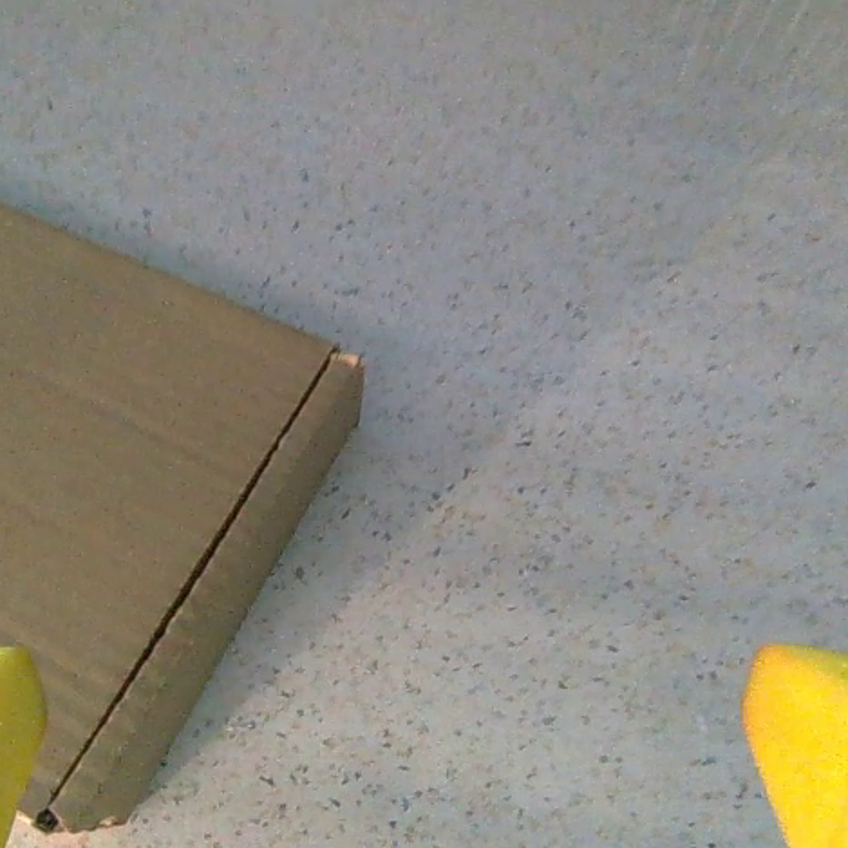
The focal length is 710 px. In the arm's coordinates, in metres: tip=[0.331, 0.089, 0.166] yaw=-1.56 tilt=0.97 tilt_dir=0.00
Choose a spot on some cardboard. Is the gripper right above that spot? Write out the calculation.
Cardboard: pixel (65, 454)
Where the gripper would land: (379, 763)
Offset right in the picture ≈ -0.098 m
Offset up in the picture ≈ 0.084 m
Picture right, in the arm's axes = (cos(yaw), sin(yaw)) = (cos(-1.56), sin(-1.56)) = (0.011, -1.000)
Picture up, in the arm's axes = (-sin(yaw), cos(yaw)) = (1.000, 0.011)
Move = offset right × picture right + offset up × picture up = -0.098 × (0.011, -1.000) + 0.084 × (1.000, 0.011) = (0.083, 0.099) m
New position = tip + move = (0.331, 0.089) + (0.083, 0.099) = (0.414, 0.188) m
Distance to move = √(0.083² + 0.099²) = 0.129 m
Lined up (within 0.02 m)? 0.129 ≥ 0.02, so no
